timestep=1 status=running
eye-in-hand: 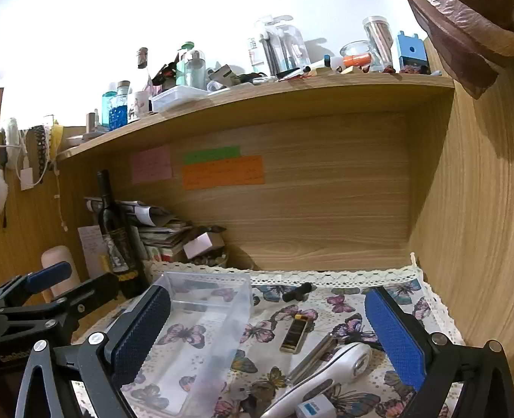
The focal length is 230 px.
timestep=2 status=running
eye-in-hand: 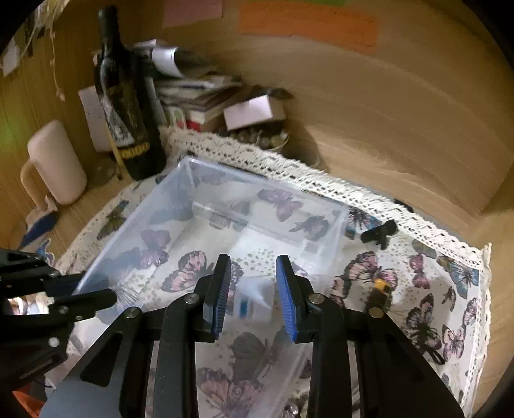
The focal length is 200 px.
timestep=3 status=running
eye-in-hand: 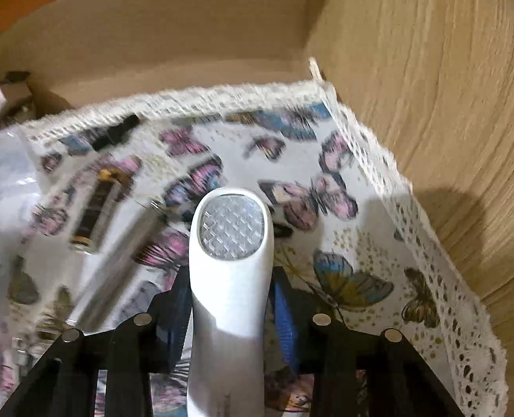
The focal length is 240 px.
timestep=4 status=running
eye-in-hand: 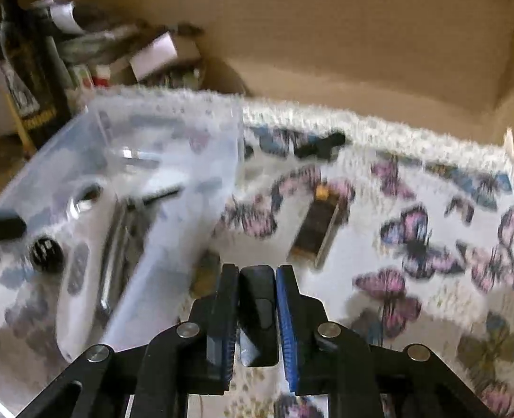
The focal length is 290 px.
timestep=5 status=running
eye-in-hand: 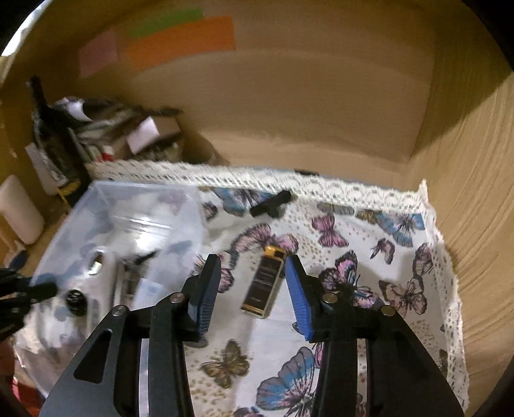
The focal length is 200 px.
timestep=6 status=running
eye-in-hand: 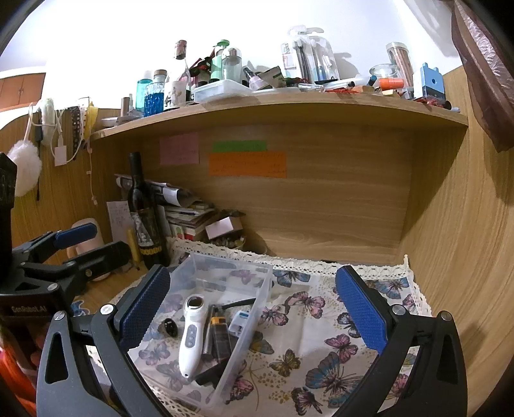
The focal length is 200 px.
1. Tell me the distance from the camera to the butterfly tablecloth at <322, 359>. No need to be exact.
215 millimetres
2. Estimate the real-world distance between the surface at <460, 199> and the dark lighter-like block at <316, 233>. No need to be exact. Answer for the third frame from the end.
166 millimetres
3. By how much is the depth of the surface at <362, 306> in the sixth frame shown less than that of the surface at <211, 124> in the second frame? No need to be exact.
194 millimetres
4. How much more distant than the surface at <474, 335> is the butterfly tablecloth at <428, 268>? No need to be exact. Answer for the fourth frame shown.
45 millimetres
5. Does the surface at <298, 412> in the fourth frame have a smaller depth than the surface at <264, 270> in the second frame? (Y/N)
Y
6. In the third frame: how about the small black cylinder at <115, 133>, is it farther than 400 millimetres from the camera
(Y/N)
N
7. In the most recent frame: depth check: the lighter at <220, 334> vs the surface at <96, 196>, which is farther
the surface at <96, 196>
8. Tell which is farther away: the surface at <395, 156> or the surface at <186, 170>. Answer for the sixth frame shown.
the surface at <186, 170>
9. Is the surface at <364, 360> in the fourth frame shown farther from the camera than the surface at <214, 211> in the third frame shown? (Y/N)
N
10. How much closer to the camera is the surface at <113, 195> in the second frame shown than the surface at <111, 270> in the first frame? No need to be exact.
207 millimetres
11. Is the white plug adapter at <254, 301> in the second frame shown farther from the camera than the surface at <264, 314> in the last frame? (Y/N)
N
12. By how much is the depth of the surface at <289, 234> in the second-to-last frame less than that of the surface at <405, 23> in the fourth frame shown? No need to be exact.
36 millimetres
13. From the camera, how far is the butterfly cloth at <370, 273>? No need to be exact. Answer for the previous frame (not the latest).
189 millimetres
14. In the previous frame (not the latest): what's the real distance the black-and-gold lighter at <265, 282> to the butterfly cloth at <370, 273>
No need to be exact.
120 millimetres
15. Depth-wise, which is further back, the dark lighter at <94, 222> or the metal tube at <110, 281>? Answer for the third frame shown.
the dark lighter
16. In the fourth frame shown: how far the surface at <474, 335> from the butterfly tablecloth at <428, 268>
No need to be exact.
69 millimetres
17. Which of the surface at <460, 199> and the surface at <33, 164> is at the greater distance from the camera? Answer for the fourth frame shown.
the surface at <460, 199>
